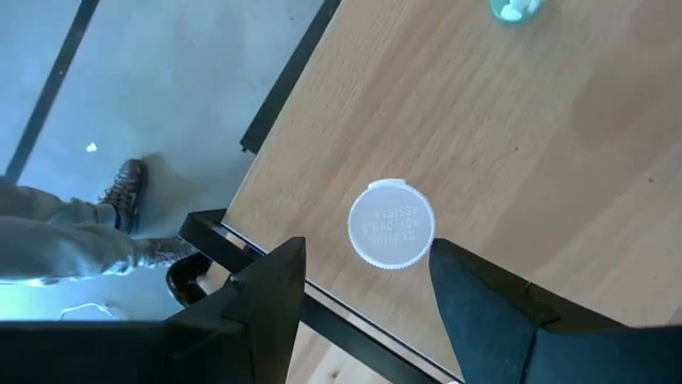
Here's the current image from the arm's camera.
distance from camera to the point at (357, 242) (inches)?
About 4.1 in.

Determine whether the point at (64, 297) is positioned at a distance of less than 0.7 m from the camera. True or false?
false

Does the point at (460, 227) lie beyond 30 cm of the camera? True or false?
false

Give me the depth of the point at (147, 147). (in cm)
It's 132.7 cm away.

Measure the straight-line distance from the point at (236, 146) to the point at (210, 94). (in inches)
Just about 8.6 in.

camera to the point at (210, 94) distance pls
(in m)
Depth: 1.265 m.

